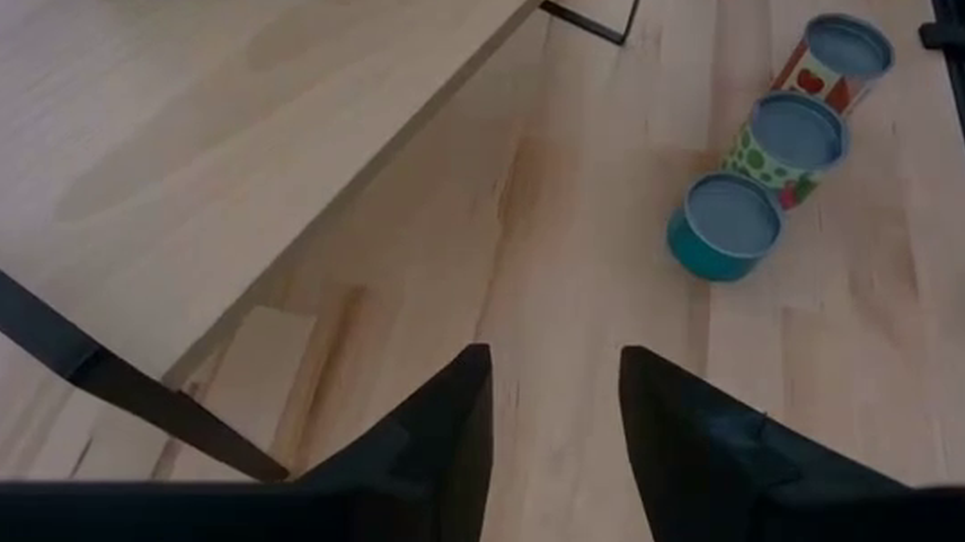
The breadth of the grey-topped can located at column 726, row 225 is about 6 cm.
